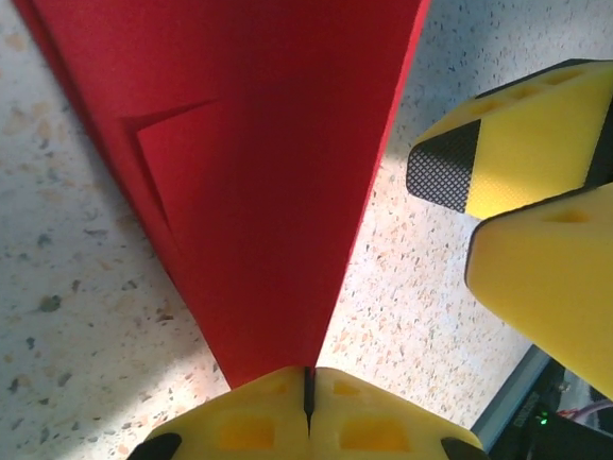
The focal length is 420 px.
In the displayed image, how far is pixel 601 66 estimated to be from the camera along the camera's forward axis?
4.67 inches

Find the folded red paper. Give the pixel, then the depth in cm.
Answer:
(252, 175), 8.9 cm

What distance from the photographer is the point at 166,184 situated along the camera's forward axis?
3.32 inches

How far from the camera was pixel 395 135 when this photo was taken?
0.481 feet

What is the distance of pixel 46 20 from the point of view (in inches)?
2.68

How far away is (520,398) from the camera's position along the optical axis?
0.345 metres

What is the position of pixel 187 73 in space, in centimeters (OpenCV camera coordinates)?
(-2.3, -3.1, 8.1)

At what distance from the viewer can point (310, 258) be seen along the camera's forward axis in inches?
3.70

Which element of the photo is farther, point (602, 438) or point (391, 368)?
point (602, 438)

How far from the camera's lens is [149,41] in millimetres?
77

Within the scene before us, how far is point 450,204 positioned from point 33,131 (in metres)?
0.109

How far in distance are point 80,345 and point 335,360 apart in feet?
0.287

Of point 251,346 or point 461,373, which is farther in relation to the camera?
point 461,373

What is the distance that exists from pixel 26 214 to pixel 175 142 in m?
0.030

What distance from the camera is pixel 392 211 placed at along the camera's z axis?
154mm

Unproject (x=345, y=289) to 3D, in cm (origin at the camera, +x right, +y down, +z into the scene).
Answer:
(1.4, 2.1, 14.3)

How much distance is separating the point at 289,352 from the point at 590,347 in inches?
2.36

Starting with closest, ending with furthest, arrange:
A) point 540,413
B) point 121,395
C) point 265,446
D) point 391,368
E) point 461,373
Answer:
point 265,446 < point 121,395 < point 391,368 < point 461,373 < point 540,413
